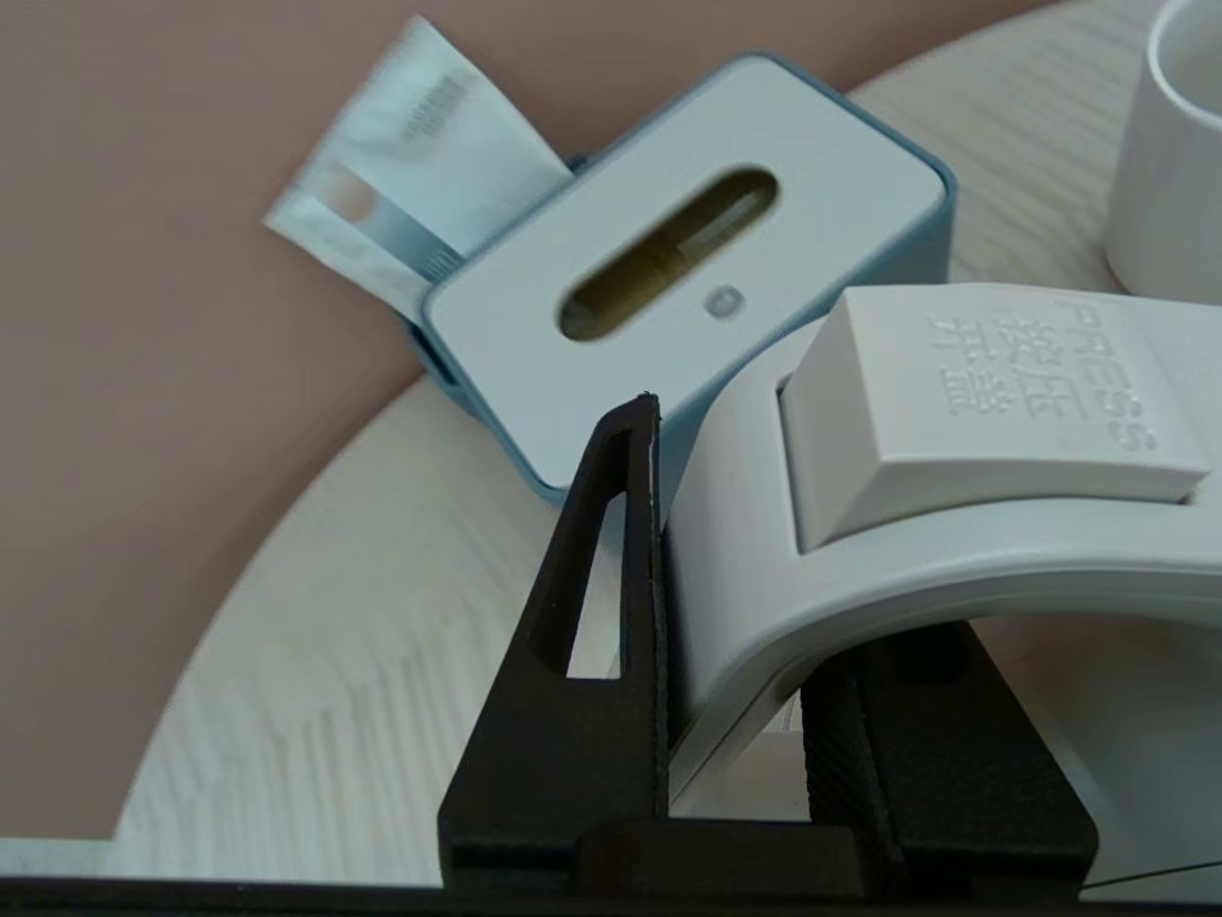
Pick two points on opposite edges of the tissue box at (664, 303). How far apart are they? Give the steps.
Physical size ≈ 17.4 cm
Endpoints: (499, 437), (884, 126)
Apparent size = √((884 - 499)² + (437 - 126)²) = 495 px
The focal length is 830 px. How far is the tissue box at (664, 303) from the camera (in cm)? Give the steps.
Depth = focal length × physical size / apparent size = 830 × 17.4 / 495 = 29.2 cm
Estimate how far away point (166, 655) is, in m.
0.490
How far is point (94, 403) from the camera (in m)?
0.361
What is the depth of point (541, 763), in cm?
7.5
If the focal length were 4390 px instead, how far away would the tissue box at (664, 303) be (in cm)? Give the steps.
Depth = focal length × physical size / apparent size = 4390 × 17.4 / 495 = 154.3 cm
